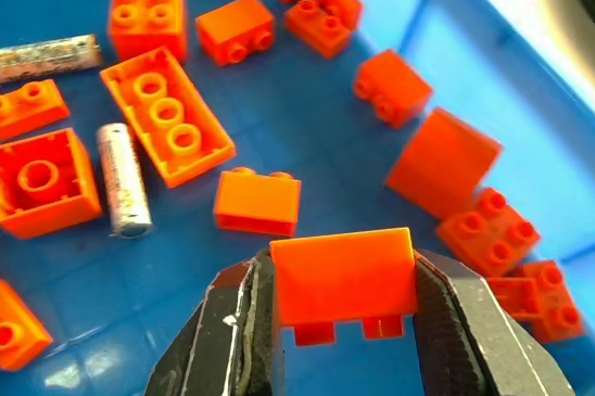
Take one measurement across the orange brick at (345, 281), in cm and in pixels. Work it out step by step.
Actual size ≈ 1.8 cm
Edge pixels: (341, 234), (349, 321)
Size in pixels = √((349 - 341)² + (321 - 234)²) = 87 px
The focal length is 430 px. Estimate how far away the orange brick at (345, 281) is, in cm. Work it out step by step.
Distance from the camera = focal length · actual size / size in pixels = 430 · 1.8 / 87 = 8.9 cm
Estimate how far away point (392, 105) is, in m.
0.185
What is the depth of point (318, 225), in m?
0.175
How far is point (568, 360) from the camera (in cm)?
16.0
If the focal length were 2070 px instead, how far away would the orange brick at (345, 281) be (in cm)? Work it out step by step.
Distance from the camera = focal length · actual size / size in pixels = 2070 · 1.8 / 87 = 42.8 cm
